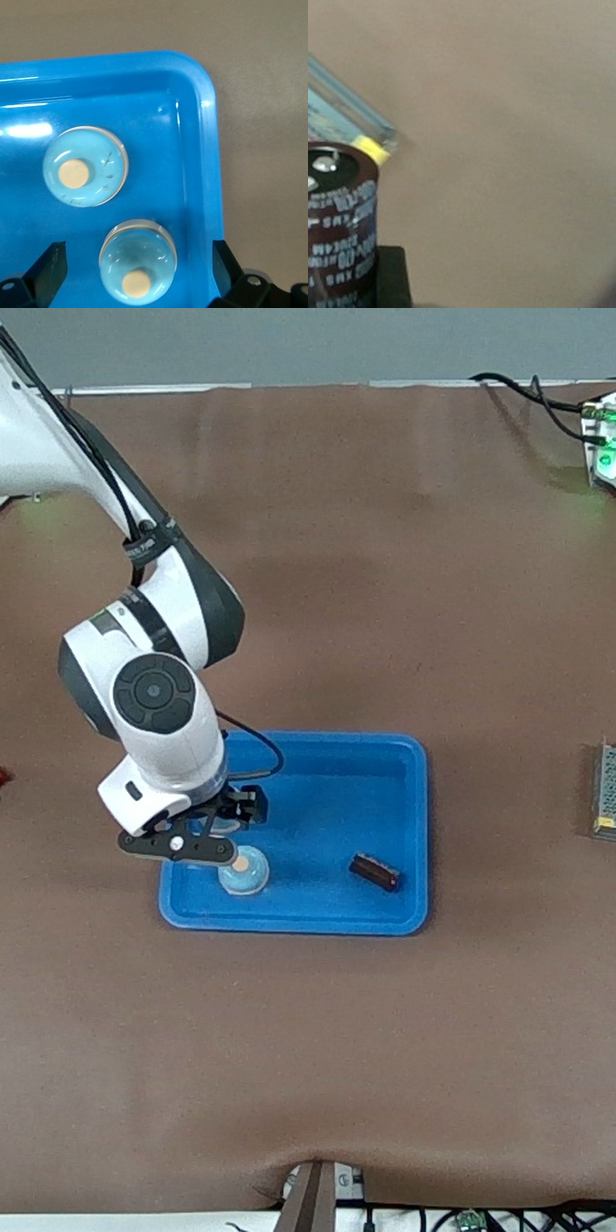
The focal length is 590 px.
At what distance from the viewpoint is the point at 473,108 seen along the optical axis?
16.29 inches

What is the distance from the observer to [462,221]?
447 mm

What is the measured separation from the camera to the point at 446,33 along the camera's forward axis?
0.393m

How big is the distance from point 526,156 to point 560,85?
0.183 ft

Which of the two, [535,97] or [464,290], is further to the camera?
[464,290]

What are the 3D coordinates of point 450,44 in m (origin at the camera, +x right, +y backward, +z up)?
(-0.008, -0.396, 0.074)

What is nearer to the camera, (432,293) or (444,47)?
(444,47)

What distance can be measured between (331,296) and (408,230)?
12.19 inches

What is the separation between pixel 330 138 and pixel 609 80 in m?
0.190

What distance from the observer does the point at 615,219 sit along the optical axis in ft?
1.480

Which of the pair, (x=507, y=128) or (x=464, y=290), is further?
(x=464, y=290)

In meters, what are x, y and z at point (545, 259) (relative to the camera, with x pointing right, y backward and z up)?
(0.059, -0.461, -0.075)

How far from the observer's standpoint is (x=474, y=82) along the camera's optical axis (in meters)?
0.406

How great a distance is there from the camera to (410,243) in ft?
1.485

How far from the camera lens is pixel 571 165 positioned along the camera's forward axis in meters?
0.433

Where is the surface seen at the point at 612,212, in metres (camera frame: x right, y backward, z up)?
(0.104, -0.449, -0.039)

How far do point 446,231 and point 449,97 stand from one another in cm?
10.4

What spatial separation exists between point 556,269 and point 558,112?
0.401ft

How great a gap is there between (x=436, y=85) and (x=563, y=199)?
12.4cm

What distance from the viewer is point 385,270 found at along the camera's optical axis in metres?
0.148

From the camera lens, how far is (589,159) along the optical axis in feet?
1.418
